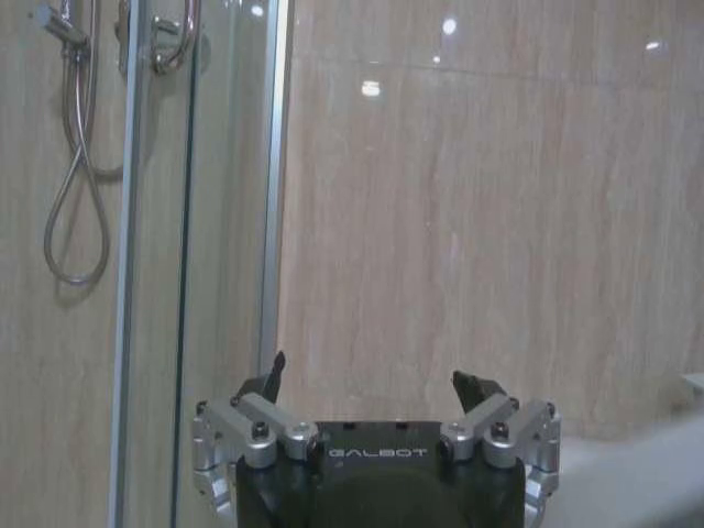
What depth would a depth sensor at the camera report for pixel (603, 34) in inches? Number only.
33
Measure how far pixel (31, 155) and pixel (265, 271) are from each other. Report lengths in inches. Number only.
25
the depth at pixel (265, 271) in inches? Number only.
31
